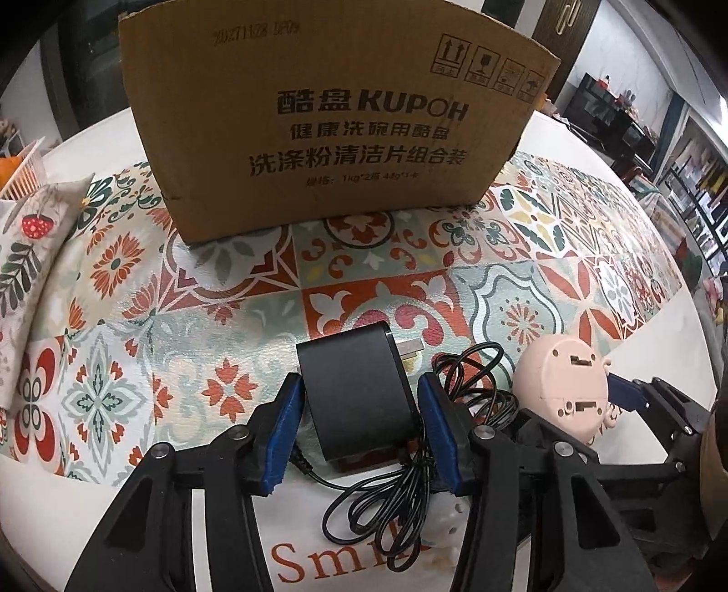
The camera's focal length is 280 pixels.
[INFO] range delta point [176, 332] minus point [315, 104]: 3.0 cm.
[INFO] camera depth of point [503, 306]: 17.1 cm.
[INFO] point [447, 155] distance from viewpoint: 15.1 cm.
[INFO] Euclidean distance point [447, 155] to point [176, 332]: 19.3 cm.
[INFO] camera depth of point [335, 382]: 10.6 cm.
